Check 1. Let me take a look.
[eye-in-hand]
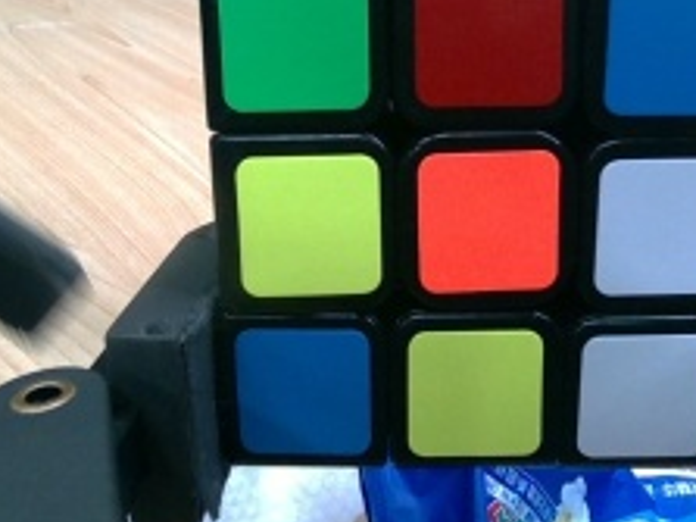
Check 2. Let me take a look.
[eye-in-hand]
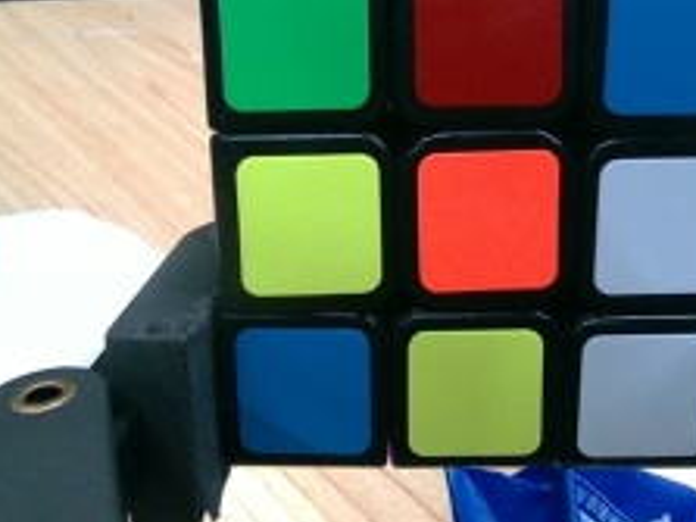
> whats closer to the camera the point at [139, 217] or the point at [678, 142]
the point at [678, 142]
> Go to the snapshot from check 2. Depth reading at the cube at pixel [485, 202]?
about 6.9 cm
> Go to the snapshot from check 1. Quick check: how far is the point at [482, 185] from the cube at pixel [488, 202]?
about 0.2 cm
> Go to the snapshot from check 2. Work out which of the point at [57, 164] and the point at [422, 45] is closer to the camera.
the point at [422, 45]
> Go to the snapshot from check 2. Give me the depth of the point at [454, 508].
about 14.9 cm
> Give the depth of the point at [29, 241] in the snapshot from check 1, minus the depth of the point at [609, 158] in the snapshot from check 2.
9.8 cm
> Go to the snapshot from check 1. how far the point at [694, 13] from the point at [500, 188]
about 2.5 cm
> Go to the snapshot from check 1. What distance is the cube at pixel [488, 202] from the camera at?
about 6.9 cm
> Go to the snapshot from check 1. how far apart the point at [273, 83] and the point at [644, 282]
about 4.5 cm
